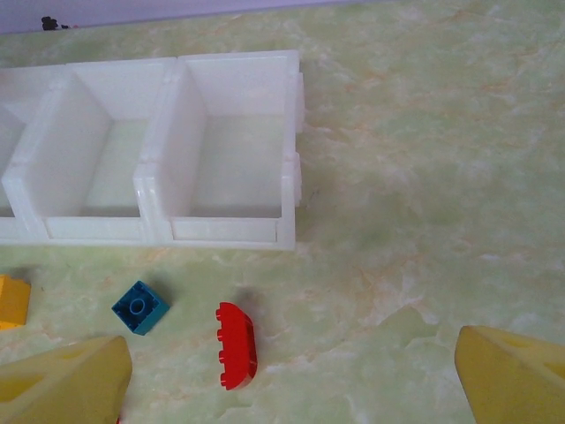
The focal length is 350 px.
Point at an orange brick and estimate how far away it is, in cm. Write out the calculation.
Pixel: (10, 300)
Endpoints: (15, 279), (15, 327)
Size in the image = 327 - 279 = 48 px
True size ≈ 4.3 cm
Depth = focal length × true size / size in the image = 350 × 4.3 / 48 = 31.4 cm
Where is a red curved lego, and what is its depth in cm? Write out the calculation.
Pixel: (237, 344)
Endpoints: (234, 304), (240, 384)
Size in the image = √((240 - 234)² + (384 - 304)²) = 80 px
True size ≈ 5.7 cm
Depth = focal length × true size / size in the image = 350 × 5.7 / 80 = 24.9 cm
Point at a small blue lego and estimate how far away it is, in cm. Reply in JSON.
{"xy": [140, 306], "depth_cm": 29.9}
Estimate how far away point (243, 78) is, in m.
0.343
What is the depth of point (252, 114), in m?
0.386
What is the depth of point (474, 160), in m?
0.339
